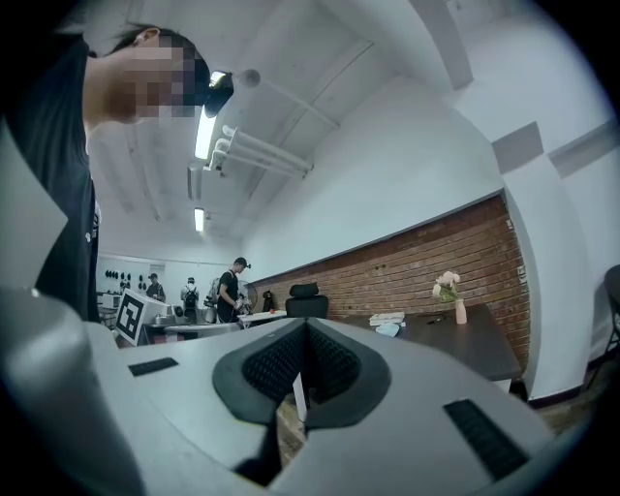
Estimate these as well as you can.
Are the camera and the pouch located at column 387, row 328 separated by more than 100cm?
no
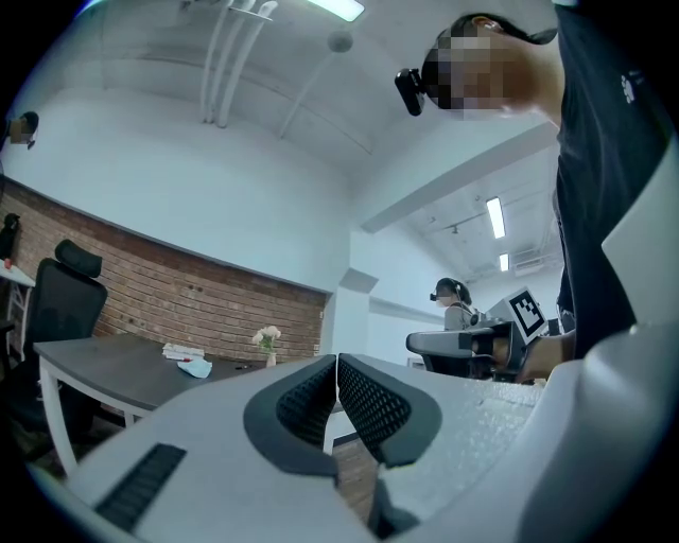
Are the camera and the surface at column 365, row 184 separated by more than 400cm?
no
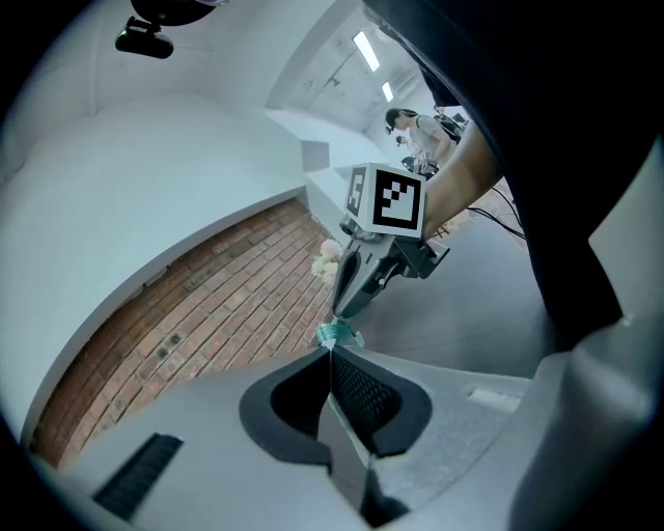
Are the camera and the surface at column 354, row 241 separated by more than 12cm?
yes
